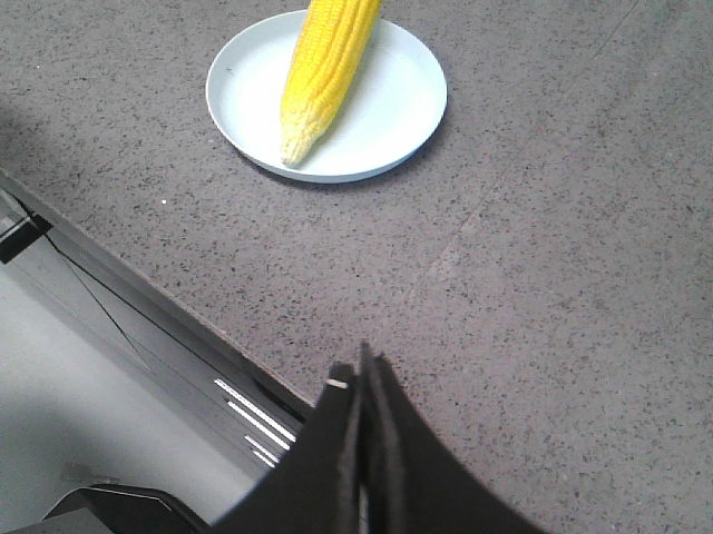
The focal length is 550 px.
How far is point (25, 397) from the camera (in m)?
1.125
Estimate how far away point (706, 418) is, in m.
0.317
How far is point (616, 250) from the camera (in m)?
0.376
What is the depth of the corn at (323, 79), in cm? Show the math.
Actual size ≈ 4.4 cm
Endpoints: (291, 69), (348, 88)
Size in the image = √((348 - 291)² + (88 - 69)²) = 60 px
Depth = focal length · actual size / size in the image = 550 · 4.4 / 60 = 40.3 cm
